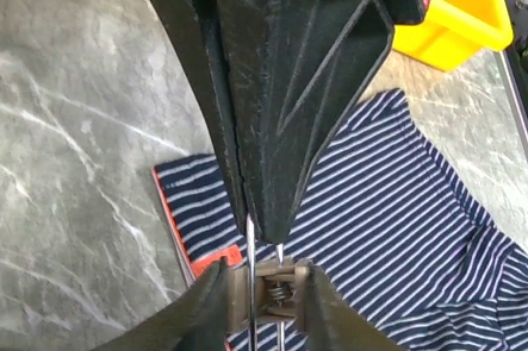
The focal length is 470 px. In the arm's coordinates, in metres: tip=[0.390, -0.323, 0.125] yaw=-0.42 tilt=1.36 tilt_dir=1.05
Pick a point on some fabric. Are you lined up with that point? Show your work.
Fabric: pixel (408, 249)
Spot straight below the gripper: (268, 276)
Error right in the picture ≈ 0.147 m
Error up in the picture ≈ 0.076 m
Picture right, in the arm's axes = (cos(yaw), sin(yaw)) = (cos(-0.42), sin(-0.42)) = (0.913, -0.408)
Picture up, in the arm's axes = (-sin(yaw), cos(yaw)) = (0.408, 0.913)
Move = error right · picture right + error up · picture up = 0.147 · (0.913, -0.408) + 0.076 · (0.408, 0.913) = (0.165, 0.009) m
Target = tip + move = (0.390, -0.323) + (0.165, 0.009) = (0.555, -0.314) m
Length of the move = √(0.165² + 0.009²) = 0.165 m
Lined up (within 0.02 m)? 0.165 ≥ 0.02, so no
